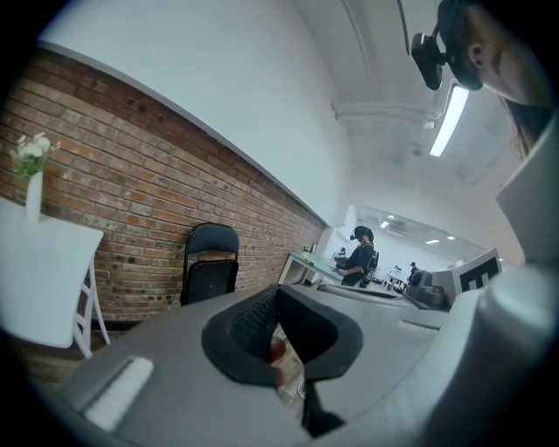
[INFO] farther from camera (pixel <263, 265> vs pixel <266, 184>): Pixel <263, 265>
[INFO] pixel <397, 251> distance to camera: 4.11 m
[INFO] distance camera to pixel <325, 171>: 1.66 m
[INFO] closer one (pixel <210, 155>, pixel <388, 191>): Pixel <210, 155>
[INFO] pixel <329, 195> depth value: 2.07 m
